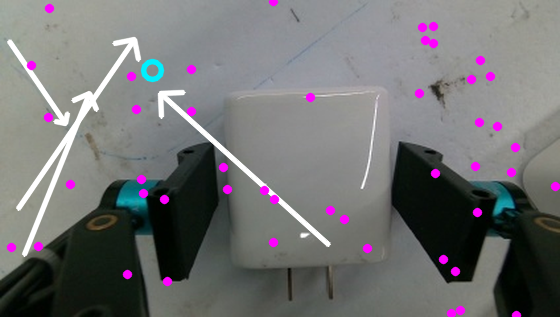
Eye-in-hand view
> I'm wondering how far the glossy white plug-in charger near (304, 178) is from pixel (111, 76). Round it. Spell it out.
eight centimetres
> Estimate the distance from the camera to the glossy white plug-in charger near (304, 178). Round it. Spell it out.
eight centimetres
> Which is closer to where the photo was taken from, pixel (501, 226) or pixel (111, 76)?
pixel (501, 226)
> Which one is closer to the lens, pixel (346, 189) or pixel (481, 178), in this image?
pixel (346, 189)
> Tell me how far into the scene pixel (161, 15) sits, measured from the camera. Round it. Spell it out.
ten centimetres
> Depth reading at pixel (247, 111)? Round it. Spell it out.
nine centimetres
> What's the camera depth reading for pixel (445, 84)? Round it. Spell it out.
ten centimetres
